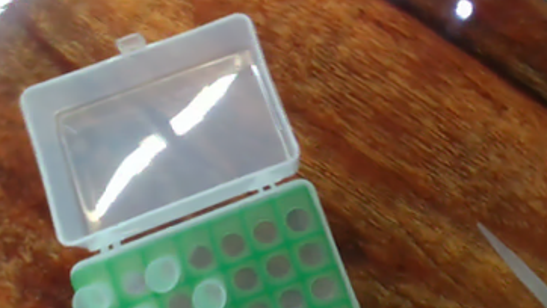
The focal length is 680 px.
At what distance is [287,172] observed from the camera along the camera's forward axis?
1.165ft

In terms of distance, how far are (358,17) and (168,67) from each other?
14.5cm

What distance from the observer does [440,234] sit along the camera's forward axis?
46.4 cm

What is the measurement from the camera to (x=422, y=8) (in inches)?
18.40

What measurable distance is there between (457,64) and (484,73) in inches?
0.78

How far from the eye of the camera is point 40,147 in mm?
359

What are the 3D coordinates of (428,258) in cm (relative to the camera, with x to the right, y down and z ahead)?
(10.6, 7.2, 46.4)

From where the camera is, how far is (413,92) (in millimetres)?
466

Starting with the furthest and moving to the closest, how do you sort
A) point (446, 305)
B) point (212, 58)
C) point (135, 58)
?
point (446, 305) → point (212, 58) → point (135, 58)

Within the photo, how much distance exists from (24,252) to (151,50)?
18.6 cm

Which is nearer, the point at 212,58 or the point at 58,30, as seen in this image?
the point at 212,58

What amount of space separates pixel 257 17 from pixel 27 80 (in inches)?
6.34

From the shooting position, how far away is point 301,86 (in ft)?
1.53

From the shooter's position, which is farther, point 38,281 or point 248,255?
point 38,281

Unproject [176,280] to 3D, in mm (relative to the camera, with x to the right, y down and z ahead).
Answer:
(-45, 58, 315)

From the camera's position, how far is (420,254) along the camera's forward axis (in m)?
0.46

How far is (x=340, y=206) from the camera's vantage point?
1.524 feet

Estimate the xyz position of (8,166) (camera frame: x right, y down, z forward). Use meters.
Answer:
(-0.178, 0.009, 0.466)

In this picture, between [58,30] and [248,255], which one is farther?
[58,30]

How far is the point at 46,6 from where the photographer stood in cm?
46.8

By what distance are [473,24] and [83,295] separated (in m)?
0.31

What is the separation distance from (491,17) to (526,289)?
0.19 m

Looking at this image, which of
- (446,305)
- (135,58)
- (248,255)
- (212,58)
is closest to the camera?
(248,255)
